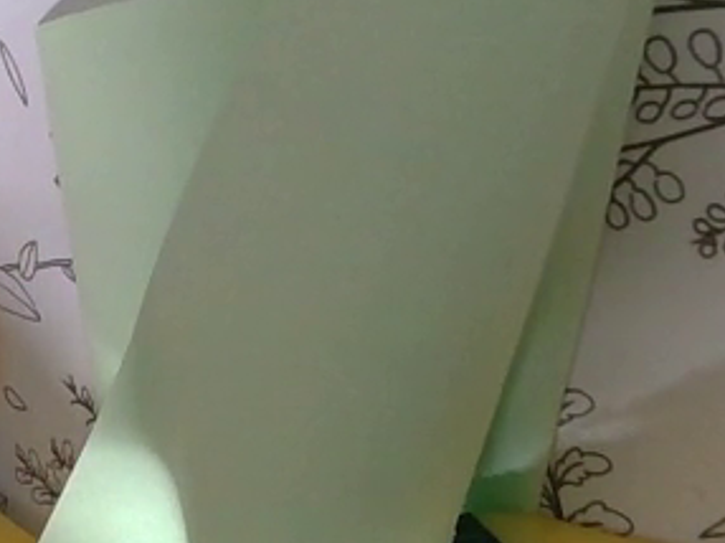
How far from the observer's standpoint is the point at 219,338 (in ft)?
0.297

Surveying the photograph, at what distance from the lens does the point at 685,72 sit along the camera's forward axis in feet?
0.246

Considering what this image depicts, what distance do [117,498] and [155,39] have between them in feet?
0.157

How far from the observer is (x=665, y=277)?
3.18 inches

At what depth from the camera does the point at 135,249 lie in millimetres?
104

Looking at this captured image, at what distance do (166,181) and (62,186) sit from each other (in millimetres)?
21

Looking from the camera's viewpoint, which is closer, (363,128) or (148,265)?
(363,128)

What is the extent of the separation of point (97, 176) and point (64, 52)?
14 millimetres

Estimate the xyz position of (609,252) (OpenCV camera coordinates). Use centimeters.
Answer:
(1.9, -0.2, 8.2)

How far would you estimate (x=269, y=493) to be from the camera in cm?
9.4

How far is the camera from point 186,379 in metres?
0.094

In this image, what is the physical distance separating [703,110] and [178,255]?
4.5 cm

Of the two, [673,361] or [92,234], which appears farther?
[92,234]

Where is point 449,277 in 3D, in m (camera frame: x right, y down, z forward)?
(0.007, 0.000, 0.083)

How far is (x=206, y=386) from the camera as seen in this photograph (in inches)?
3.66

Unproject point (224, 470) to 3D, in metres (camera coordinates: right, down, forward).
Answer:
(-0.013, 0.019, 0.095)

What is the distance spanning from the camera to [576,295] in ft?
0.274

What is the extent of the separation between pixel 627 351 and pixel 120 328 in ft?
0.177

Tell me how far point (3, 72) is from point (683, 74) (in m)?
0.080

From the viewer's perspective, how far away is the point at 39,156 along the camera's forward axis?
0.117 meters

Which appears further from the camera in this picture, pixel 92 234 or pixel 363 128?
pixel 92 234
